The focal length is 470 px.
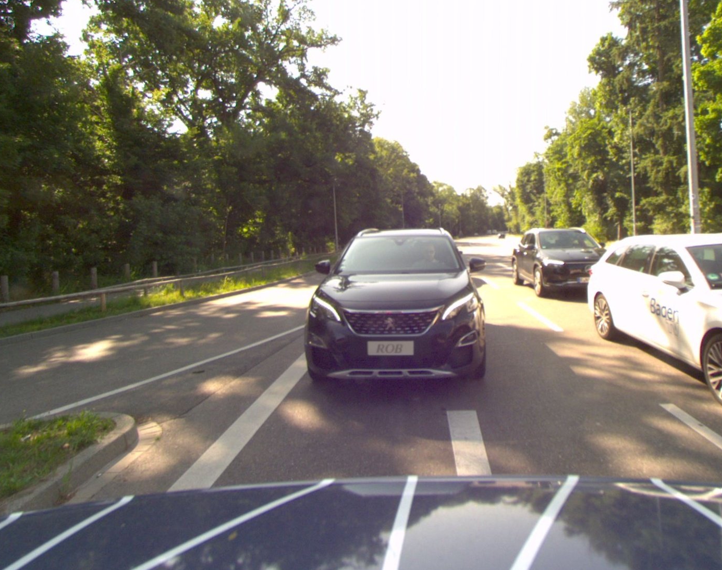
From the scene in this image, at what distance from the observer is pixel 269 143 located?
3032 cm

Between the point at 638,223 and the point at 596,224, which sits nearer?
the point at 638,223

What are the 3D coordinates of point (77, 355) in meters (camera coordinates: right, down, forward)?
(-4.62, 1.11, 8.64)

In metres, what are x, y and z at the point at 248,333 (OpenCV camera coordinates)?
(-2.01, 0.85, 9.24)

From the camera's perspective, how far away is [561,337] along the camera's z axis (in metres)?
7.15

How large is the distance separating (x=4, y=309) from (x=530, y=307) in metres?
14.3

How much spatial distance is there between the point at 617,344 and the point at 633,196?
42.3 meters

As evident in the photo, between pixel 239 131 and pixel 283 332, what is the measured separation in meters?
23.5

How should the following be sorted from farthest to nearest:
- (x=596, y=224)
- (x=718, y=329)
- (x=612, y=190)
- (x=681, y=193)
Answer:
(x=596, y=224) > (x=612, y=190) > (x=681, y=193) > (x=718, y=329)

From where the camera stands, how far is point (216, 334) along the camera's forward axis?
9.31 meters

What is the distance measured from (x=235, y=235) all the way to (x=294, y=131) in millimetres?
8999

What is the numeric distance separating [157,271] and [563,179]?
190 ft

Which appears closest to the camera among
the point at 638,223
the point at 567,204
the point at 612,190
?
the point at 638,223

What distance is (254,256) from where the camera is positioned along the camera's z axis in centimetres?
3032

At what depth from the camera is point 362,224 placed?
64382mm

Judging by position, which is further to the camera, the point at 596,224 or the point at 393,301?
the point at 596,224

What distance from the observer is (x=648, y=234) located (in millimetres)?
41226

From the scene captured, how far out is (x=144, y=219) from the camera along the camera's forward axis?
21132 mm

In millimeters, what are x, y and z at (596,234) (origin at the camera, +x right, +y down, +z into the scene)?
(25530, -5475, 48351)

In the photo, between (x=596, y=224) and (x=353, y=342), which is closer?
(x=353, y=342)

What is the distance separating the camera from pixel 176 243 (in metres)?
23.1

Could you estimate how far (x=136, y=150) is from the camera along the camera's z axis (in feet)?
74.9

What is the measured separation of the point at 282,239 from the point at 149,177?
1396 cm
